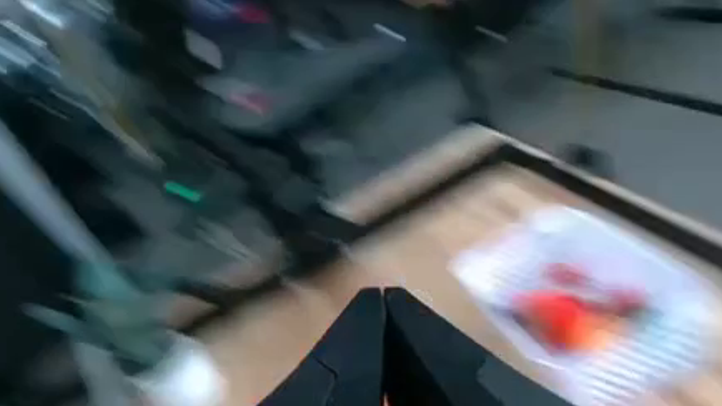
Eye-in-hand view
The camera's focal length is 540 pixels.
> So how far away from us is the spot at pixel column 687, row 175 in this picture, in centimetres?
About 204.4 cm from the camera.
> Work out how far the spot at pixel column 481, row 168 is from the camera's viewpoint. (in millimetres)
Approximately 915 mm.
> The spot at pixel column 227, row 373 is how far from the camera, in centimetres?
Its depth is about 74.5 cm.
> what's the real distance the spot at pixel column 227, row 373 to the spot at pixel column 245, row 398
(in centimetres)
Looks like 7.1 cm.
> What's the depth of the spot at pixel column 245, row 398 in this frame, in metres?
It's roughly 0.686 m from the lens.
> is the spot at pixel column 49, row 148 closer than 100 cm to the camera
no
